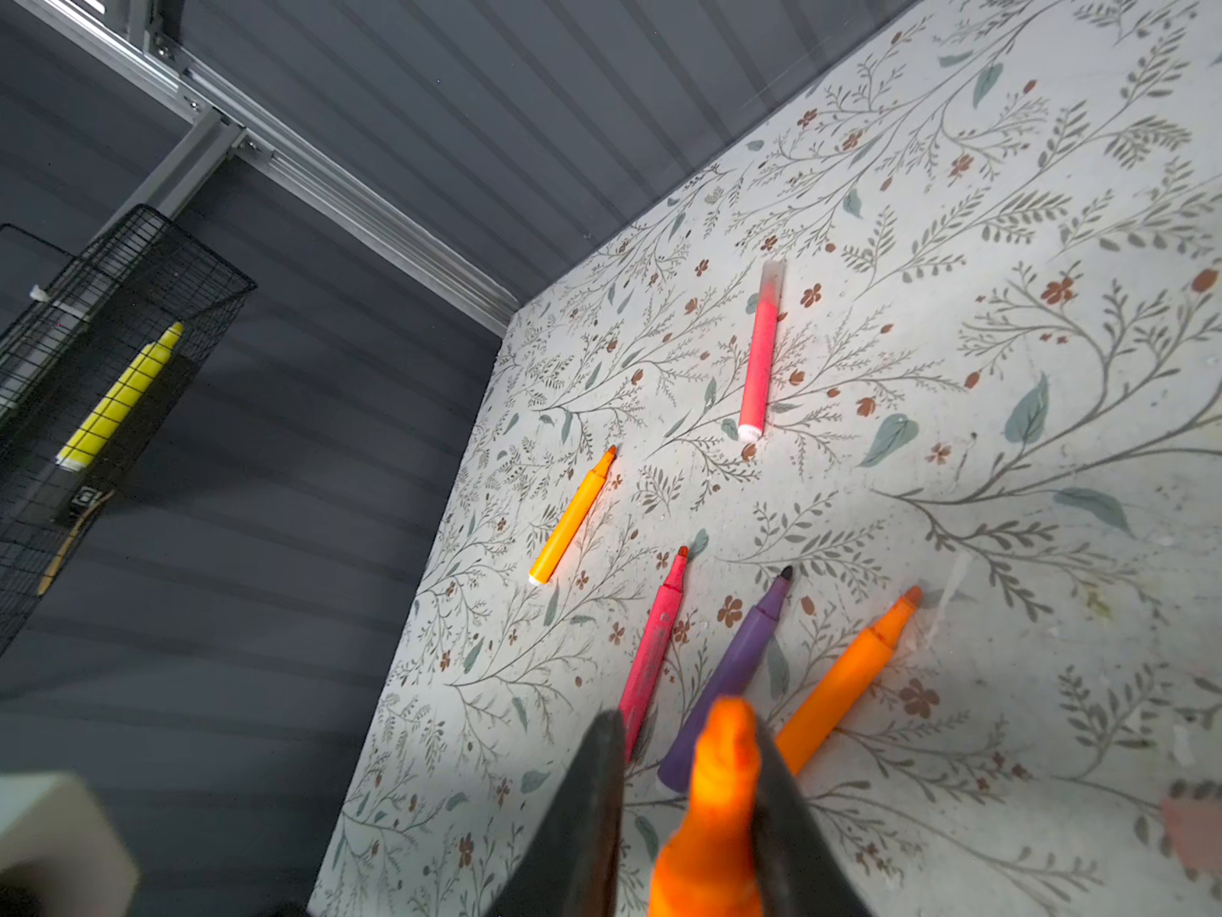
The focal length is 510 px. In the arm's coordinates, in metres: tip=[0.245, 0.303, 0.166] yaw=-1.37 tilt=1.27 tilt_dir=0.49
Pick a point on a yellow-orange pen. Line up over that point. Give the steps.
Yellow-orange pen: at (569, 520)
Spot straight below the gripper: (960, 811)
Gap right in the picture ≈ -0.231 m
Gap up in the picture ≈ 0.200 m
Picture right, in the arm's axes = (cos(yaw), sin(yaw)) = (cos(-1.37), sin(-1.37)) = (0.199, -0.980)
Picture up, in the arm's axes = (-sin(yaw), cos(yaw)) = (0.980, 0.199)
Move = gap right · picture right + gap up · picture up = -0.231 · (0.199, -0.980) + 0.200 · (0.980, 0.199) = (0.150, 0.266) m
Goal = tip + move = (0.245, 0.303) + (0.150, 0.266) = (0.395, 0.569) m
Distance to move = √(0.150² + 0.266²) = 0.305 m
Lined up before moving (within 0.02 m)? 0.305 ≥ 0.02, so no
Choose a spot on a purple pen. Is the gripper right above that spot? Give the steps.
Purple pen: at (733, 659)
Spot straight below the gripper: (960, 811)
Gap right in the picture ≈ -0.083 m
Gap up in the picture ≈ 0.065 m
Picture right, in the arm's axes = (cos(yaw), sin(yaw)) = (cos(-1.37), sin(-1.37)) = (0.199, -0.980)
Picture up, in the arm's axes = (-sin(yaw), cos(yaw)) = (0.980, 0.199)
Move = gap right · picture right + gap up · picture up = -0.083 · (0.199, -0.980) + 0.065 · (0.980, 0.199) = (0.047, 0.094) m
Goal = tip + move = (0.245, 0.303) + (0.047, 0.094) = (0.292, 0.397) m
Distance to move = √(0.047² + 0.094²) = 0.105 m
Lined up (within 0.02 m)? 0.105 ≥ 0.02, so no
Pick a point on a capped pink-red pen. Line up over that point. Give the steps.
Capped pink-red pen: at (758, 358)
Spot straight below the gripper: (960, 811)
Gap right in the picture ≈ -0.040 m
Gap up in the picture ≈ 0.236 m
Picture right, in the arm's axes = (cos(yaw), sin(yaw)) = (cos(-1.37), sin(-1.37)) = (0.199, -0.980)
Picture up, in the arm's axes = (-sin(yaw), cos(yaw)) = (0.980, 0.199)
Move = gap right · picture right + gap up · picture up = -0.040 · (0.199, -0.980) + 0.236 · (0.980, 0.199) = (0.223, 0.086) m
Goal = tip + move = (0.245, 0.303) + (0.223, 0.086) = (0.468, 0.389) m
Distance to move = √(0.223² + 0.086²) = 0.239 m
Lined up before moving (within 0.02 m)? 0.239 ≥ 0.02, so no
